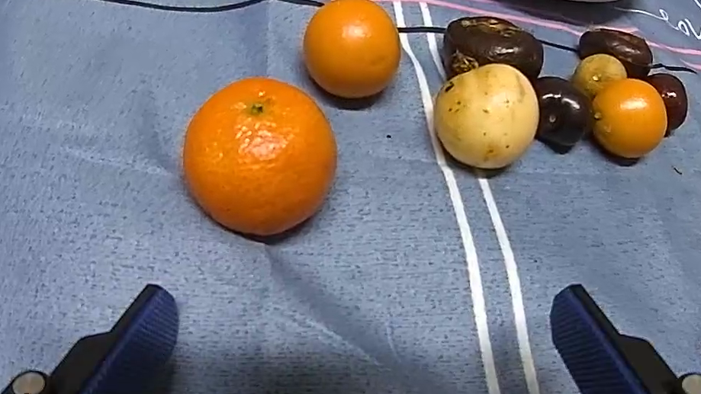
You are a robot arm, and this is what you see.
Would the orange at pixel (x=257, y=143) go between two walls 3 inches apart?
yep

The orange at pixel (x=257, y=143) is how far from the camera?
4.8 inches

